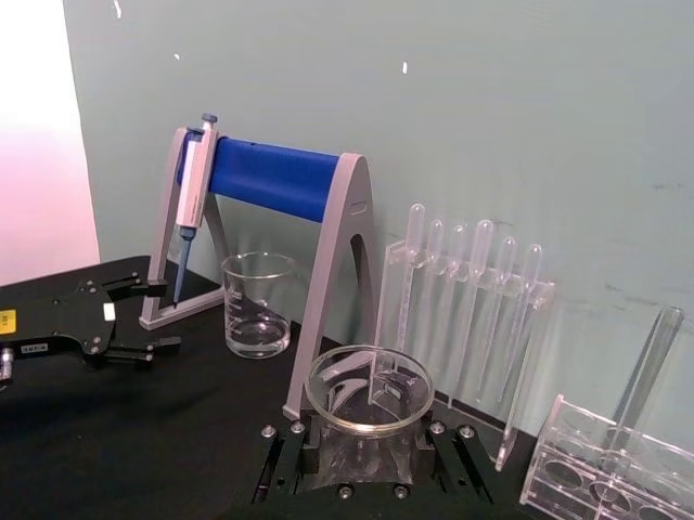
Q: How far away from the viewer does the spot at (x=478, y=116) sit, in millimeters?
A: Roughly 408mm from the viewpoint.
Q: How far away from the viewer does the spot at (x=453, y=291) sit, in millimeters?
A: Roughly 463mm from the viewpoint.
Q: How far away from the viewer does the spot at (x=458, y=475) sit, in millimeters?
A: Roughly 123mm from the viewpoint.
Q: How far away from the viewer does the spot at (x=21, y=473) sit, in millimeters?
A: Roughly 359mm from the viewpoint.
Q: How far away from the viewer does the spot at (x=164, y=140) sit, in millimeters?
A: Roughly 750mm from the viewpoint.
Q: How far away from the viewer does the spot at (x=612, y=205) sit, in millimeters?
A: Roughly 356mm from the viewpoint.
